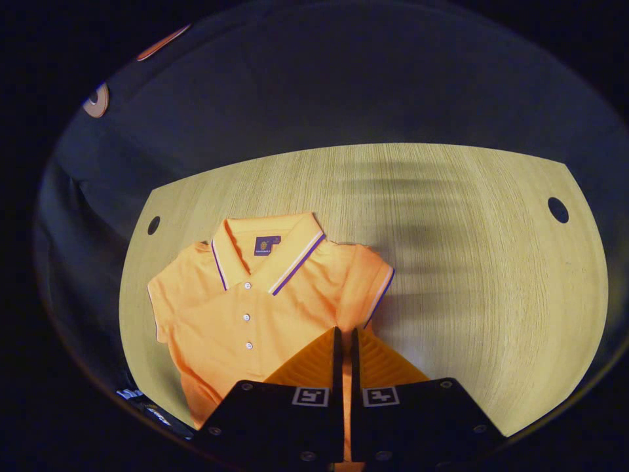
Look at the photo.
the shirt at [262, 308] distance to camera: 25.0 cm
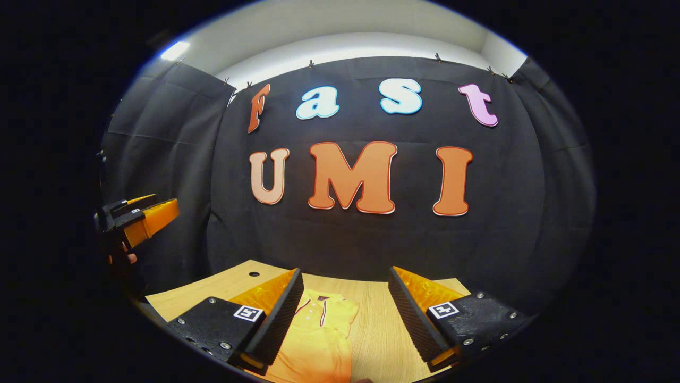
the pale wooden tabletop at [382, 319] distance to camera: 38.2 cm
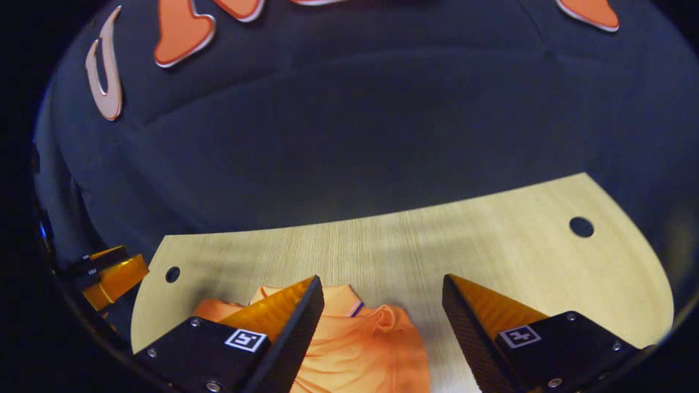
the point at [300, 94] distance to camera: 24.8 cm
